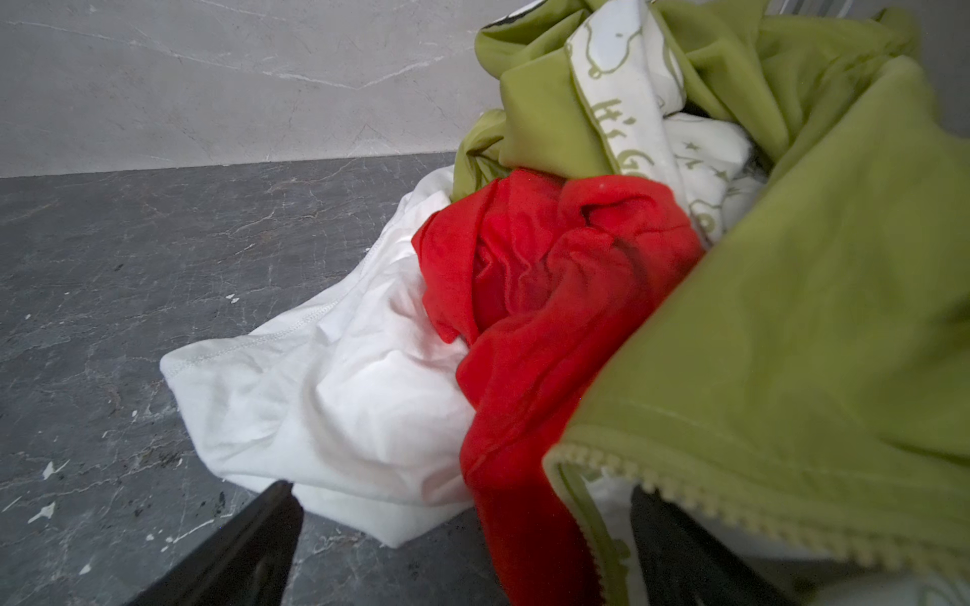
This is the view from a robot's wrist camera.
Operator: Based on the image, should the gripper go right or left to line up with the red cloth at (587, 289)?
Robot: Right
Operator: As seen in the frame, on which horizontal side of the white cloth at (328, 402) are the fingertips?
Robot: Right
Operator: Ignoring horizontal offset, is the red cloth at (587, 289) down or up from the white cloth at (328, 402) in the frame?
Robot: Up
